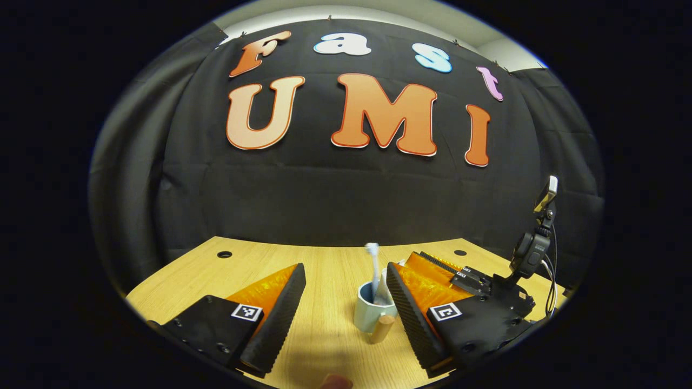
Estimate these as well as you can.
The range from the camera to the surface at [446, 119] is 54 cm.
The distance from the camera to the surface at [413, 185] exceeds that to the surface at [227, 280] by 26 cm.
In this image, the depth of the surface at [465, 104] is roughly 52 cm.
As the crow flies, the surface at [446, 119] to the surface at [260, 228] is 89 cm.
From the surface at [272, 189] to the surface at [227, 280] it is 38 cm.
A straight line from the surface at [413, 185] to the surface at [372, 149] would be 21 cm long.
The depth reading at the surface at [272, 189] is 57 cm.
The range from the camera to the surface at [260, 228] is 60 cm.
